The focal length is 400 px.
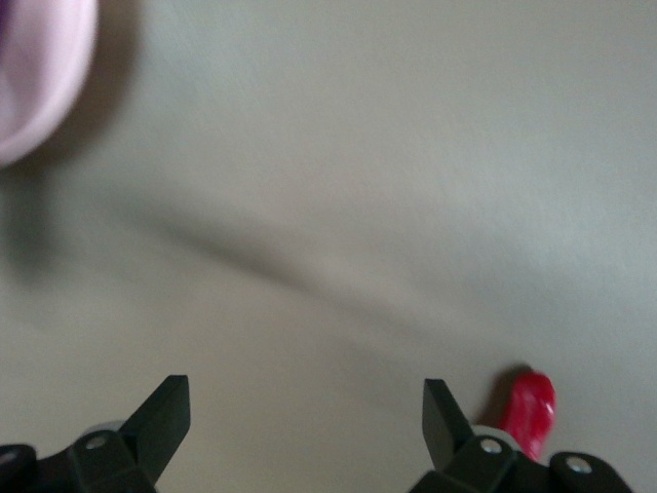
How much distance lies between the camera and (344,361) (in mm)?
274

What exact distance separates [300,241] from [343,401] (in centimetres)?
12.0

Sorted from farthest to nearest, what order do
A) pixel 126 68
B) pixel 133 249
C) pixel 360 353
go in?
pixel 360 353 > pixel 133 249 > pixel 126 68

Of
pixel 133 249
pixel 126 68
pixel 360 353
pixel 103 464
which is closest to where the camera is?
pixel 103 464

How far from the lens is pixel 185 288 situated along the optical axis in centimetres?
25.6

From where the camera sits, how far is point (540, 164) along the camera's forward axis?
24.2 centimetres

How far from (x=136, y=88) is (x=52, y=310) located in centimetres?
15.3

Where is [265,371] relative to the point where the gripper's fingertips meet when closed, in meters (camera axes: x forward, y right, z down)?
(0.110, -0.035, 0.021)

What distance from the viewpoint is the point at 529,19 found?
22.1cm

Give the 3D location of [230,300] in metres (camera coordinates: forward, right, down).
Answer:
(0.259, -0.066, 0.032)

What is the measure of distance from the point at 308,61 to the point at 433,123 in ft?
0.265

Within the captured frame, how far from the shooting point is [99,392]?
0.274m

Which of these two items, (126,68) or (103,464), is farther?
(126,68)

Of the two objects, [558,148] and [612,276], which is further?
[612,276]

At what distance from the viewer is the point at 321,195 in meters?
0.243

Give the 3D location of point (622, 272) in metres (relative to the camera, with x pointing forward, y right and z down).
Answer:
(0.263, 0.194, 0.014)

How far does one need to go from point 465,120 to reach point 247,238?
0.490 ft

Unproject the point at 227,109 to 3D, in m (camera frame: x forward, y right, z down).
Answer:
(0.228, -0.060, -0.082)

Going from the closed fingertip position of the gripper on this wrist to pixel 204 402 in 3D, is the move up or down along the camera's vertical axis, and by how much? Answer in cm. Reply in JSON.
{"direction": "down", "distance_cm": 4.4}

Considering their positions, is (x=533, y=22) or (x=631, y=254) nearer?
(x=533, y=22)

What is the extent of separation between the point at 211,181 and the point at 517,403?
0.248 meters

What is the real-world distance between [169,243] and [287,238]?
74 mm

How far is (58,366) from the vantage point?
0.268 metres

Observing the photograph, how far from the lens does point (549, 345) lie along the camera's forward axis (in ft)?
0.903

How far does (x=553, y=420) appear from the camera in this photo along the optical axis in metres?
0.264

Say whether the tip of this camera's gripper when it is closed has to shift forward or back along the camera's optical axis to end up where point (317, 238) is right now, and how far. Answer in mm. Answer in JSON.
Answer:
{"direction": "forward", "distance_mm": 86}

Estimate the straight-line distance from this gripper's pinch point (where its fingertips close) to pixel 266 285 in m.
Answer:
0.106
